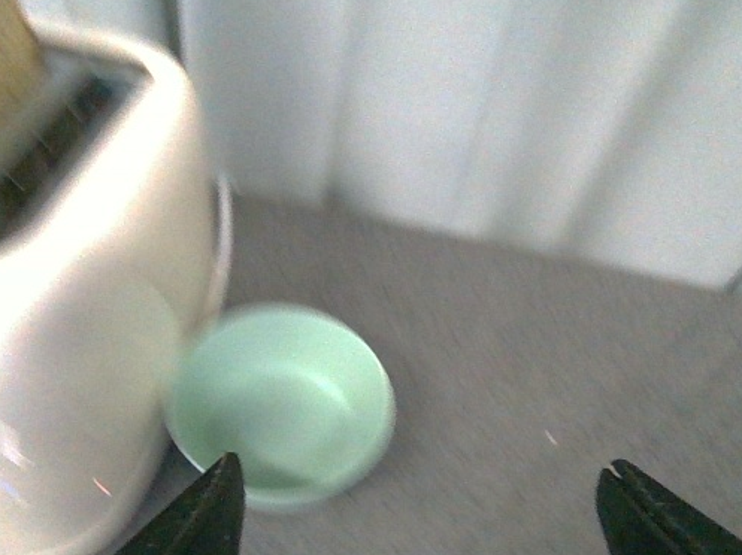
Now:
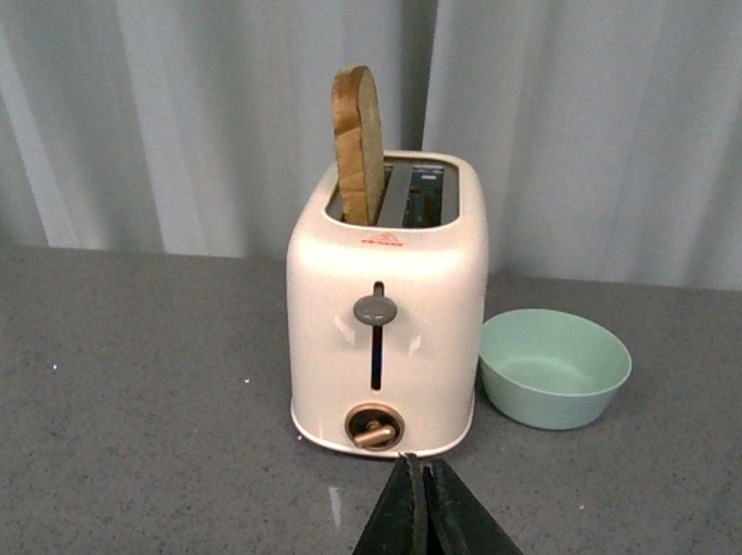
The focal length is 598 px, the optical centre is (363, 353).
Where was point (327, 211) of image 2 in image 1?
out of view
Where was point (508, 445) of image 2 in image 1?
hidden
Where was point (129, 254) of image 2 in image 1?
out of view
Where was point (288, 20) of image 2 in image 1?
out of view
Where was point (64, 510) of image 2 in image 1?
out of view
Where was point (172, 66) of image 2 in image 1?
out of view
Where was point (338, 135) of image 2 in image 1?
out of view
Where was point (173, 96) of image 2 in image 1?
out of view
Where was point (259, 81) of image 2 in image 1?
out of view
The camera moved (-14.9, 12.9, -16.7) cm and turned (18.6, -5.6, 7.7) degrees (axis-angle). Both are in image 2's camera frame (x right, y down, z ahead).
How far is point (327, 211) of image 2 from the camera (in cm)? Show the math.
In image 1: out of view, so can't triangulate
Depth by eye ≈ 37.4 cm
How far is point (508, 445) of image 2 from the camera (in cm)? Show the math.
In image 1: hidden, so can't triangulate
Depth by eye ≈ 44.2 cm
